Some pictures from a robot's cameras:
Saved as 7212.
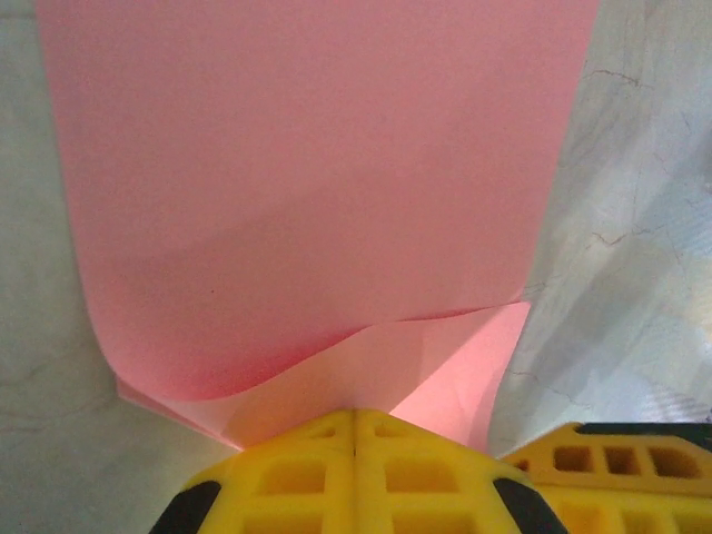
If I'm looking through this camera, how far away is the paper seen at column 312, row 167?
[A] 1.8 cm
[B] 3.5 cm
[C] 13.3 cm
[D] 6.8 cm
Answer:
D
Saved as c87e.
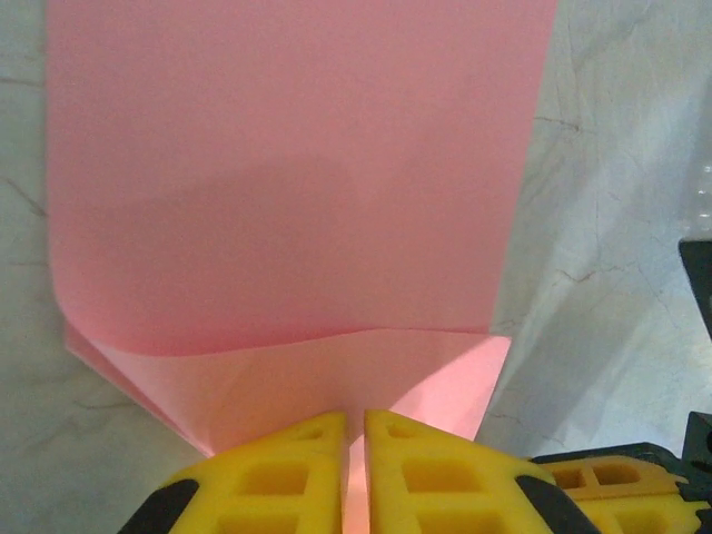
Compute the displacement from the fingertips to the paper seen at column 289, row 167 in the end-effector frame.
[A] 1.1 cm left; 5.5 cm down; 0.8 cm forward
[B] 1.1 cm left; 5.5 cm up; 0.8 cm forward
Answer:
B
